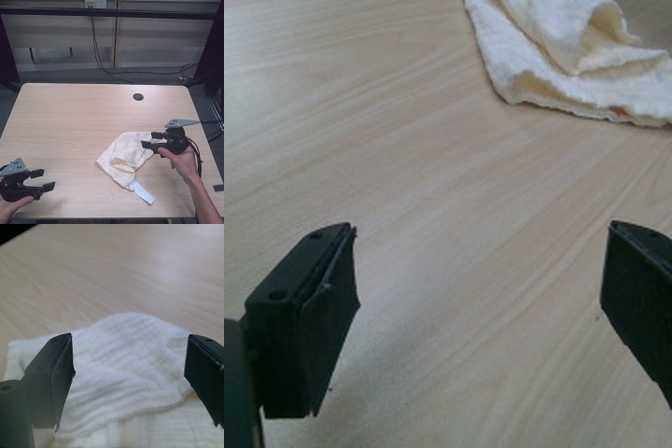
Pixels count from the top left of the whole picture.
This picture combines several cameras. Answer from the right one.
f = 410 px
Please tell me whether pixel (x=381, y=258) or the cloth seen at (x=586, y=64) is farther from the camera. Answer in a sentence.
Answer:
The cloth seen at (x=586, y=64), it's more distant.
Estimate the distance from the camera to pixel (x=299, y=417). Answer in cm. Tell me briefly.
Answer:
Roughly 7.1 centimetres.
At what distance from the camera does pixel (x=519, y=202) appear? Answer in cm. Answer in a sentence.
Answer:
The camera is 20.2 centimetres from pixel (x=519, y=202).
